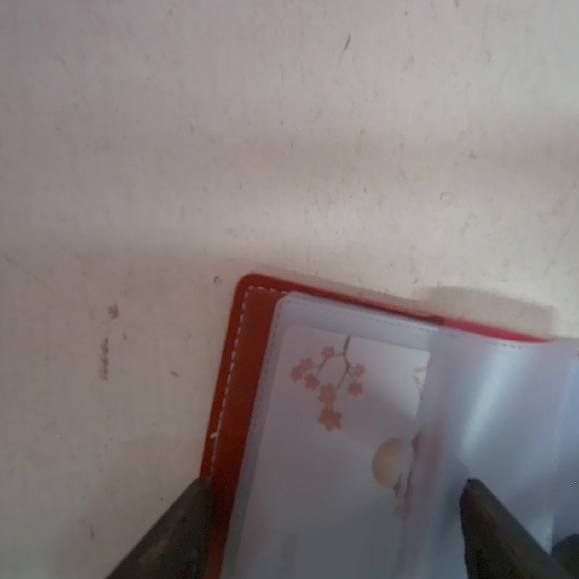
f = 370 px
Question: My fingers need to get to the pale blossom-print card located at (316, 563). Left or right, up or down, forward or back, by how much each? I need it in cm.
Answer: left 0.4cm, down 1.3cm, back 0.6cm

